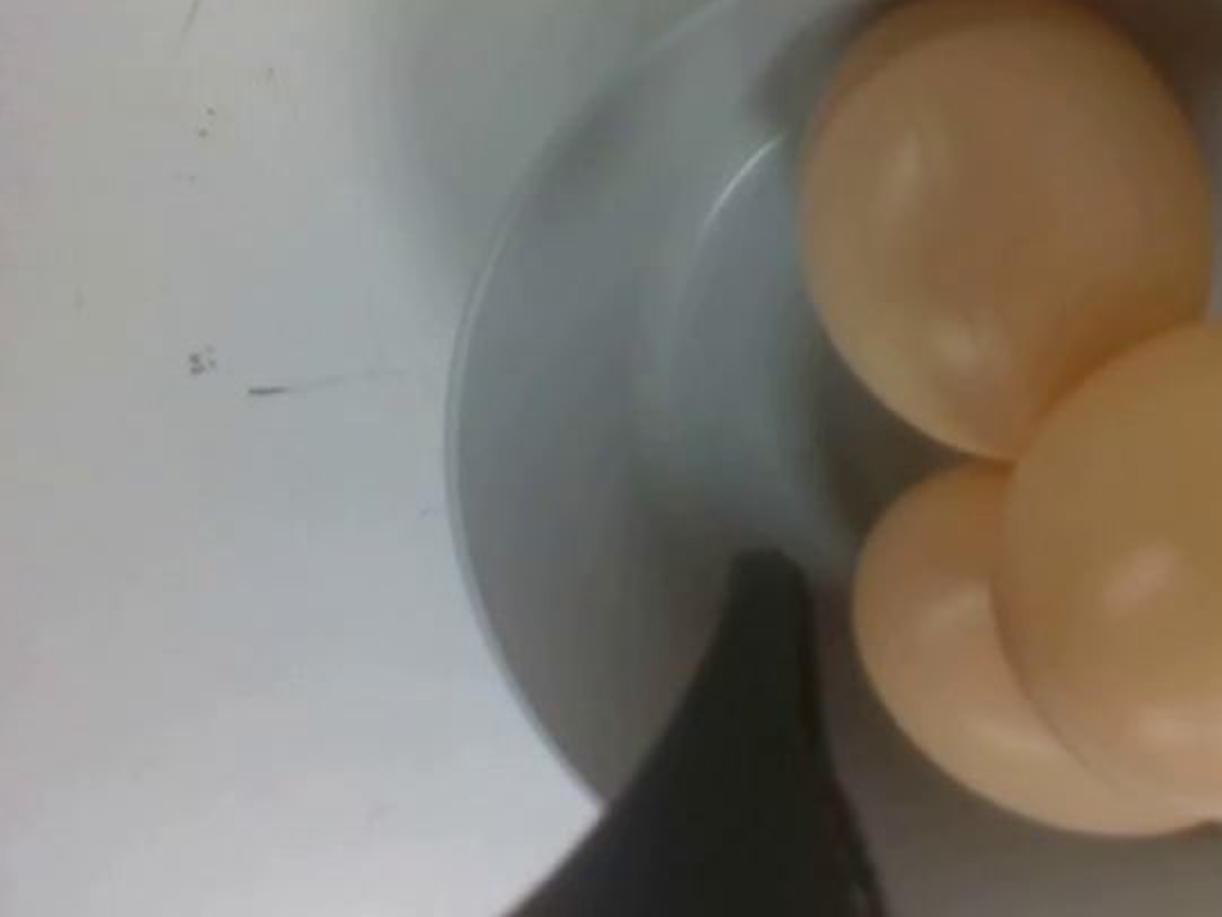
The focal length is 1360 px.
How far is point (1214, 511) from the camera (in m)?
0.11
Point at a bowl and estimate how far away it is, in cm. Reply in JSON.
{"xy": [656, 414], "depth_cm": 19.2}
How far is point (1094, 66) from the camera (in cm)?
13.8
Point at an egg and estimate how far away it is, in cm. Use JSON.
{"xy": [1008, 204], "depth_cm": 13.5}
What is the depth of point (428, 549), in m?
0.22
